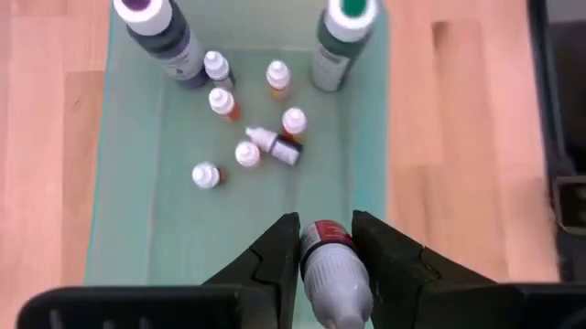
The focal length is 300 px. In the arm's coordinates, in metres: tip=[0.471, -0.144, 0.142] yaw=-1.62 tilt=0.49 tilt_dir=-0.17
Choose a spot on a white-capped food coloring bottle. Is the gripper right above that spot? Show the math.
White-capped food coloring bottle: at (331, 269)
Where the gripper would land: (322, 219)
Gap right in the image ≈ -0.002 m
Gap up in the image ≈ -0.012 m
Image right, in the arm's axes = (cos(yaw), sin(yaw)) = (cos(-1.62), sin(-1.62)) = (-0.049, -0.999)
Image up, in the arm's axes = (-sin(yaw), cos(yaw)) = (0.999, -0.049)
Move = gap right × image right + gap up × image up = -0.002 × (-0.049, -0.999) + (-0.012) × (0.999, -0.049) = (-0.012, 0.003) m
Goal = tip + move = (0.471, -0.144) + (-0.012, 0.003) = (0.459, -0.141) m
Length of the move = √((-0.012)² + 0.003²) = 0.012 m
Lined up (within 0.02 m)? 0.012 < 0.02, so yes
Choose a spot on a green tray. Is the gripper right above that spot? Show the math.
Green tray: at (124, 228)
Where the gripper would land: (322, 219)
Gap right in the image ≈ -0.147 m
Gap up in the image ≈ -0.012 m
Image right, in the arm's axes = (cos(yaw), sin(yaw)) = (cos(-1.62), sin(-1.62)) = (-0.049, -0.999)
Image up, in the arm's axes = (-sin(yaw), cos(yaw)) = (0.999, -0.049)
Move = gap right × image right + gap up × image up = -0.147 × (-0.049, -0.999) + (-0.012) × (0.999, -0.049) = (-0.005, 0.147) m
Goal = tip + move = (0.471, -0.144) + (-0.005, 0.147) = (0.466, 0.003) m
Length of the move = √((-0.005)² + 0.147²) = 0.147 m
Lined up (within 0.02 m)? 0.147 ≥ 0.02, so no
